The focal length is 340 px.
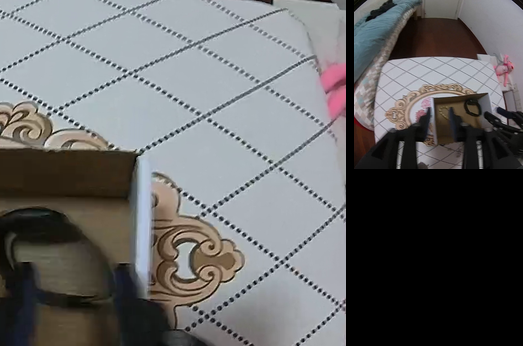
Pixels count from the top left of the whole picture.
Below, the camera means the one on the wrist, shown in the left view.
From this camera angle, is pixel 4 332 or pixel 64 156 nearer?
pixel 4 332

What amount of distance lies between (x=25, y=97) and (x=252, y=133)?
16.5 centimetres

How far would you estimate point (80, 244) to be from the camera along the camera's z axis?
0.20m

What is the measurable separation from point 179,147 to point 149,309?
14.6cm

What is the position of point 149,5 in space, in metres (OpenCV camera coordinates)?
(-0.013, -0.144, 0.270)

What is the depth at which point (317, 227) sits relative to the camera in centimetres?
23.0

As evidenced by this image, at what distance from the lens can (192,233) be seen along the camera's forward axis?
213mm

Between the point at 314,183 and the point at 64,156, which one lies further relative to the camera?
the point at 314,183

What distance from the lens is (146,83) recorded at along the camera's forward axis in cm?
24.2

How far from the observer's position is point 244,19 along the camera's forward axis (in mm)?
282

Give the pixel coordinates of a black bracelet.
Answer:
(44,254)

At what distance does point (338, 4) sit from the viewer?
84.7cm

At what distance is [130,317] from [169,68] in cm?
19.9

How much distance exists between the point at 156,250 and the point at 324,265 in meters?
0.12

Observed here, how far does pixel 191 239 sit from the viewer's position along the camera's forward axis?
0.21m

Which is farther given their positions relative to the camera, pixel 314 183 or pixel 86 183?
pixel 314 183

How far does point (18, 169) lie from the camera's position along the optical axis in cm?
16.0

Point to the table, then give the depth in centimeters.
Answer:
(76, 60), 24.0 centimeters

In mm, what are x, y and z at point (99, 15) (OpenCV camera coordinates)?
(-54, -132, 258)
